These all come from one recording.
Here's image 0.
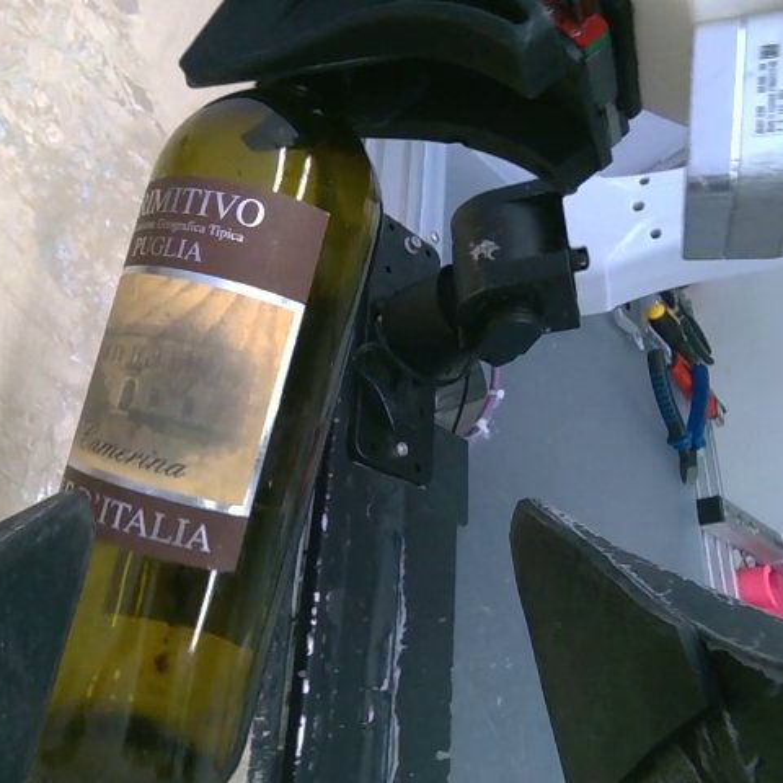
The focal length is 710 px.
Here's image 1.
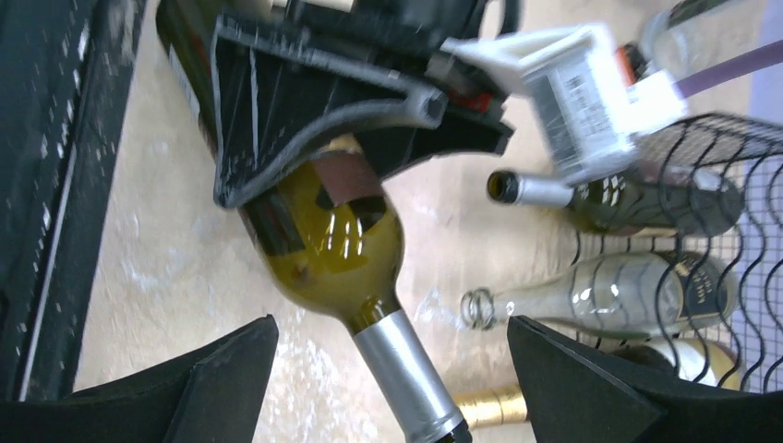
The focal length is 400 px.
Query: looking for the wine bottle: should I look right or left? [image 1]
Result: right
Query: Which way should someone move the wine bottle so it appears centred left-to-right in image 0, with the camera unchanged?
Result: right
